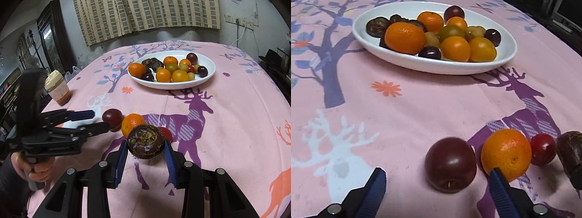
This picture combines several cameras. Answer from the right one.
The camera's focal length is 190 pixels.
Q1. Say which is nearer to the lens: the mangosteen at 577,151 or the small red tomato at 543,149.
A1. the mangosteen

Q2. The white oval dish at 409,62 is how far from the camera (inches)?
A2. 7.6 inches

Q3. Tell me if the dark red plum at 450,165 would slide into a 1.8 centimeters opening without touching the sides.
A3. no

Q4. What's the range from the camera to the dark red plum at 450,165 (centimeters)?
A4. 12.2 centimeters

